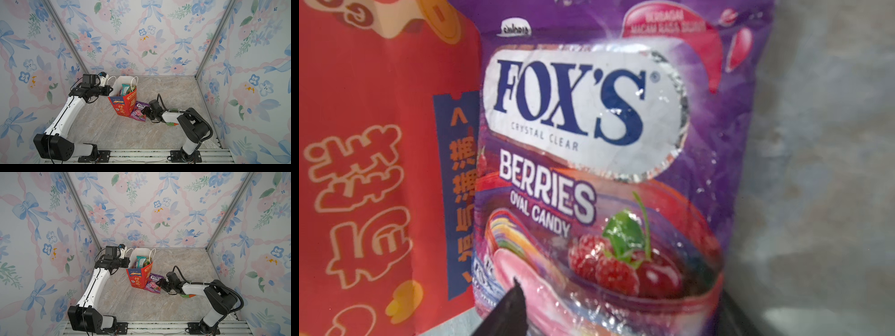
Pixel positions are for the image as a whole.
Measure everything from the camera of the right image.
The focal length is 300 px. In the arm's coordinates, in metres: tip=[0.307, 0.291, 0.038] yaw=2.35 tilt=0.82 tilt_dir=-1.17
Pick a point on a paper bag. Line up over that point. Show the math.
Paper bag: at (324, 96)
Going straight down, the gripper lands at: (613, 306)
Offset right in the picture: about -0.083 m
Offset up in the picture: about 0.060 m
Picture right, in the arm's axes = (cos(yaw), sin(yaw)) = (cos(2.35), sin(2.35)) = (-0.703, 0.711)
Picture up, in the arm's axes = (-sin(yaw), cos(yaw)) = (-0.711, -0.703)
Move = offset right * picture right + offset up * picture up = -0.083 * (-0.703, 0.711) + 0.060 * (-0.711, -0.703) = (0.016, -0.101) m
New position = tip + move = (0.307, 0.291) + (0.016, -0.101) = (0.323, 0.190) m
Distance to move = sqrt(0.016^2 + (-0.101)^2) = 0.102 m
Lined up already (within 0.02 m)? 0.102 >= 0.02, so no
